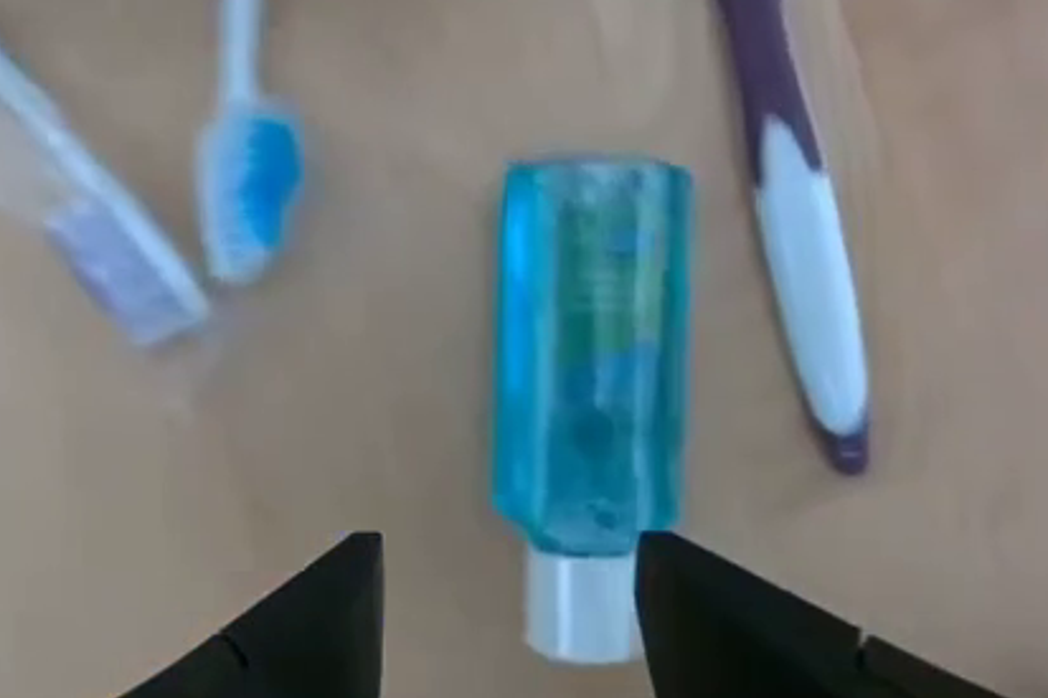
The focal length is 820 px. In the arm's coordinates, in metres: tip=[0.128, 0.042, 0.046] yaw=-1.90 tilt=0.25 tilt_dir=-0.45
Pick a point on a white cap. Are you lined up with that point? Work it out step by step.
White cap: pixel (582, 610)
Spot straight below the gripper: (476, 484)
Gap right in the picture ≈ 0.017 m
Gap up in the picture ≈ -0.019 m
Picture right, in the arm's axes = (cos(yaw), sin(yaw)) = (cos(-1.90), sin(-1.90)) = (-0.323, -0.946)
Picture up, in the arm's axes = (-sin(yaw), cos(yaw)) = (0.946, -0.323)
Move = gap right × picture right + gap up × picture up = 0.017 × (-0.323, -0.946) + (-0.019) × (0.946, -0.323) = (-0.023, -0.010) m
Goal = tip + move = (0.128, 0.042) + (-0.023, -0.010) = (0.105, 0.032) m
Distance to move = √((-0.023)² + (-0.010)²) = 0.025 m
Lined up (within 0.02 m)? 0.025 ≥ 0.02, so no
